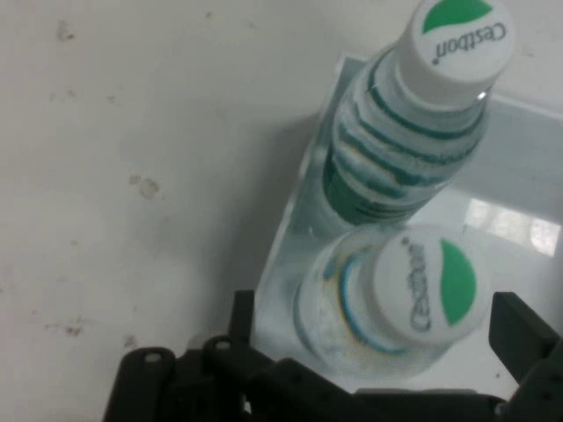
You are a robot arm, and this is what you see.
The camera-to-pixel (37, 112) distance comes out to 353 millimeters.
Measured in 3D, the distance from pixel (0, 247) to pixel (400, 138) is 265 millimeters.
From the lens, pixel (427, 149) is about 191 millimeters away.
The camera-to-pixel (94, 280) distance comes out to 329 millimeters.
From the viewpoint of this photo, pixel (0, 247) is 334 millimeters away.
